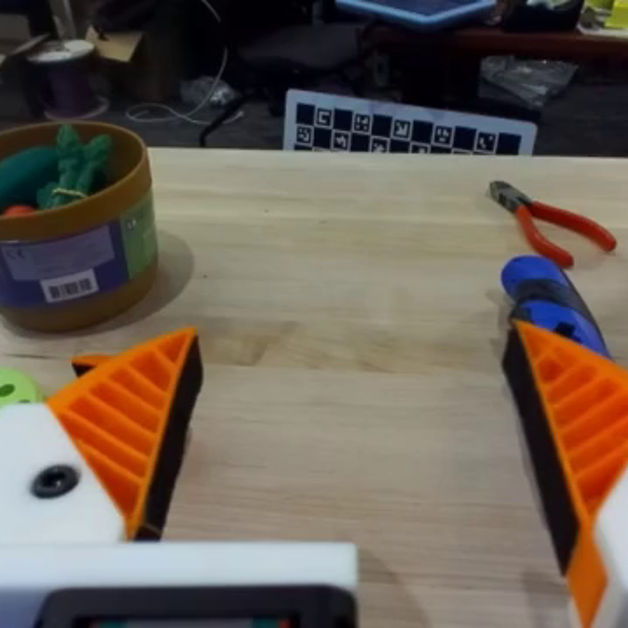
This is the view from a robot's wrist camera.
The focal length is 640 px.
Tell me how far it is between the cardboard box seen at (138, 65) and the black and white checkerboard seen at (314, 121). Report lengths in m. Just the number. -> 1.878
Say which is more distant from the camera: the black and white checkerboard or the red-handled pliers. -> black and white checkerboard
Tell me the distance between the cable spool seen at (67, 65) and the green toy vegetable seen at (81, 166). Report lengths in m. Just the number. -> 3.050
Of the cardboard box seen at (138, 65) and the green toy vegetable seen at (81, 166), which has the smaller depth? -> green toy vegetable
